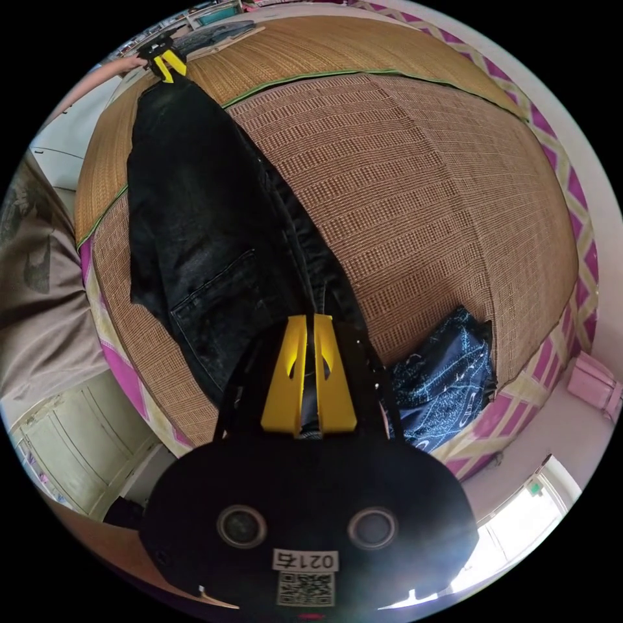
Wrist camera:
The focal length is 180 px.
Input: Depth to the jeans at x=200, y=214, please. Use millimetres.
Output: It's about 215 mm away.
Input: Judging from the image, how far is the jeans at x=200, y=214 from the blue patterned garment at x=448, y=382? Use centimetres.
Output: ~46.3 cm
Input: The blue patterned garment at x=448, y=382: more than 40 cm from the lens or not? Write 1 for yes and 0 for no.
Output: 0
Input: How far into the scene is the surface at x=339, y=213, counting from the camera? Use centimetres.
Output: It's roughly 23.5 cm from the lens.
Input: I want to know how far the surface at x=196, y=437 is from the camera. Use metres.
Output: Roughly 0.341 m.
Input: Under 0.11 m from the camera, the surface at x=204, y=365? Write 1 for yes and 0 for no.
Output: 0
